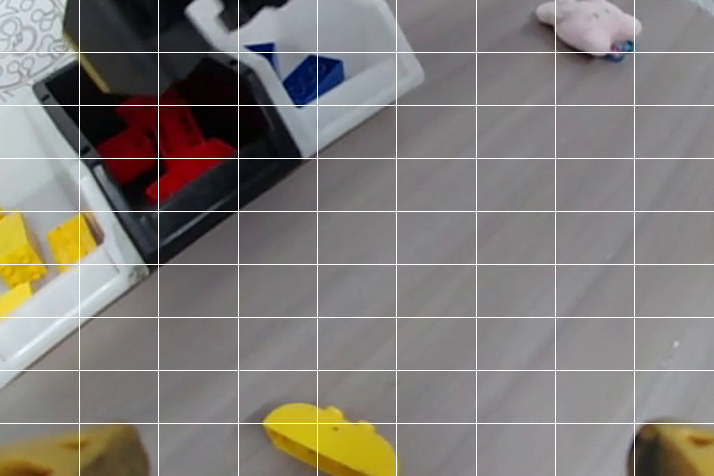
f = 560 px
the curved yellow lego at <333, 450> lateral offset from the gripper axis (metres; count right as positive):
-0.021
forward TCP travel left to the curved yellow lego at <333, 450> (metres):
0.087
